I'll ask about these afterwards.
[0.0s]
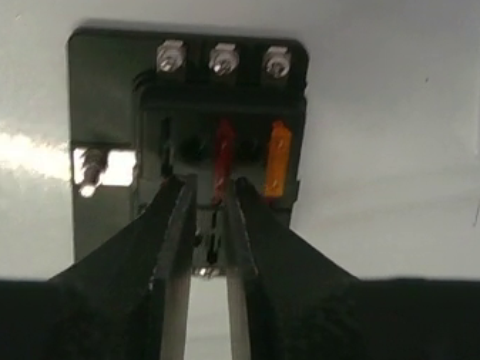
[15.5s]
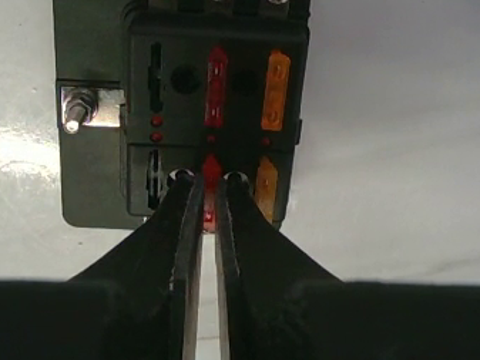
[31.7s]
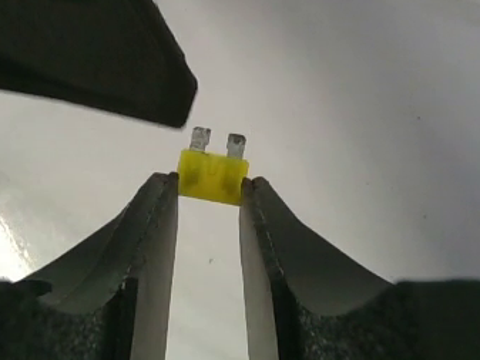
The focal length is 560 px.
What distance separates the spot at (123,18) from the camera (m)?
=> Approx. 0.116 m.
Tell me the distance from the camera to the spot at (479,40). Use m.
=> Approx. 0.274 m.
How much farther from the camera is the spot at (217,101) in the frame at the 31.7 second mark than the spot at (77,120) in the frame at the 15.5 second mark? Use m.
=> 0.127 m.
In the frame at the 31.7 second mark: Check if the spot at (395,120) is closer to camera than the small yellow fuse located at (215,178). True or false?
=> False.
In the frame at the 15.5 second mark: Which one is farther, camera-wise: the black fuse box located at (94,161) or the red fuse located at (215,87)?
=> The black fuse box.
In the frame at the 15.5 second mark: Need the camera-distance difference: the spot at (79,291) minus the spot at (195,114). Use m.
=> Approx. -0.113 m.
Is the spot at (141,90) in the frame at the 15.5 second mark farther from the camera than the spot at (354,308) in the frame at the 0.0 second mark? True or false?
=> True.
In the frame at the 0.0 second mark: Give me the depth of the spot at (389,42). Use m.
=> Approx. 0.166 m.
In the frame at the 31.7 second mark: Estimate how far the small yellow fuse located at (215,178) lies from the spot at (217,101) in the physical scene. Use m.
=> Approx. 0.139 m.
